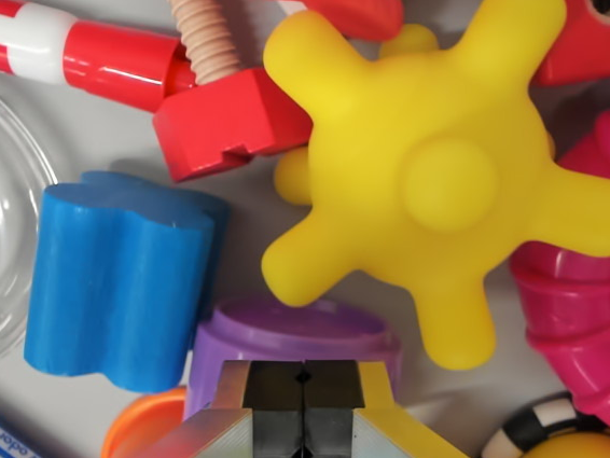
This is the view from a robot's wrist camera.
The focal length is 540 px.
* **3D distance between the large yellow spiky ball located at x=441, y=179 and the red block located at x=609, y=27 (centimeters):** 5
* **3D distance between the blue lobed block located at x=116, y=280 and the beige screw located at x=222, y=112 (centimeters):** 4
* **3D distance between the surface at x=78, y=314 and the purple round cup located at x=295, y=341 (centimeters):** 5
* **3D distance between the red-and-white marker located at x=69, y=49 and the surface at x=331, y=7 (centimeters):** 6
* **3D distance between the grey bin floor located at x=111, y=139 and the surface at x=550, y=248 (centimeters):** 11
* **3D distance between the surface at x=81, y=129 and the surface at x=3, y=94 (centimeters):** 2
